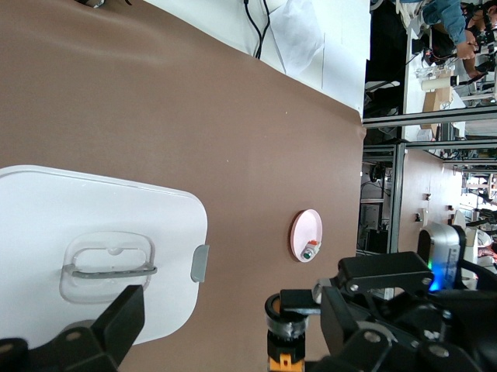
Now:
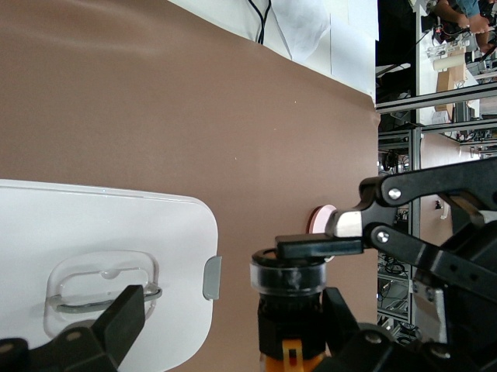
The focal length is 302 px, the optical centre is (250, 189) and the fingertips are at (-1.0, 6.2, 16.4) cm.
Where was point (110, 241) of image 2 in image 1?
[116, 223]
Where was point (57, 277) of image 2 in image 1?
[72, 249]
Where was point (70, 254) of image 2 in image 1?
[83, 232]
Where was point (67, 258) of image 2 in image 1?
[81, 235]
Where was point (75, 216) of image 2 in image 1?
[89, 200]
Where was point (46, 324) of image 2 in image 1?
[62, 287]
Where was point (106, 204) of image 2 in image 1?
[113, 192]
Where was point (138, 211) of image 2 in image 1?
[140, 200]
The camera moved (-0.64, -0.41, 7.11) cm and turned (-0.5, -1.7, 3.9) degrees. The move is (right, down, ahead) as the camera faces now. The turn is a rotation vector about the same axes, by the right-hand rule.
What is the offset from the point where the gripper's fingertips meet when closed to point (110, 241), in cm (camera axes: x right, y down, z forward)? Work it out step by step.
Match in image 1: (116, 223)
Lens distortion: small
Corrected for the turn = (116, 223) rotated by (0.5, 1.7, -3.9) degrees = (129, 229)
Parallax in x = 129 − 110 = 19 px
Pixels from centre = 129 − 250 = -121 px
Depth = (focal length × move right − pixels from centre × move ahead) ÷ parallax = (302 × (-0.64) − (-121) × 7.11) ÷ 19 = (-193.28 − (-860.31)) ÷ 19 = 667.03 ÷ 19 = 35.1 cm
Right of the camera = (x − centre x) × depth ÷ focal length = (110 − 250) × 35.1 ÷ 302 = -16.3 cm
Down from the camera = (y − centre y) × depth ÷ focal length = (241 − 189) × 35.1 ÷ 302 = 6.0 cm
Offset = (right, down, depth) − fingertips = (-16.3, 6.0, 35.1) − (-1.0, 6.2, 16.4) = (-15.3, -0.2, 18.7) cm
If I closed now, would that point be between the fingertips? no
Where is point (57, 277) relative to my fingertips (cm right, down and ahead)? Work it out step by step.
Match in image 1: (72, 249)
Lens distortion: small
Corrected for the turn = (72, 249) rotated by (0.5, 1.7, -3.9) degrees = (88, 257)
Parallax in x = 88 − 57 = 31 px
Pixels from centre = 88 − 250 = -162 px
Depth = (focal length × move right − pixels from centre × move ahead) ÷ parallax = (302 × (-0.64) − (-162) × 7.11) ÷ 31 = (-193.28 − (-1151.82)) ÷ 31 = 958.54 ÷ 31 = 30.9 cm
Right of the camera ≈ -20.1 cm
Down from the camera ≈ 9.1 cm
Offset = (right, down, depth) − fingertips = (-20.1, 9.1, 30.9) − (-1.0, 6.2, 16.4) = (-19.1, 2.9, 14.5) cm
If I closed now, would that point be between the fingertips? no
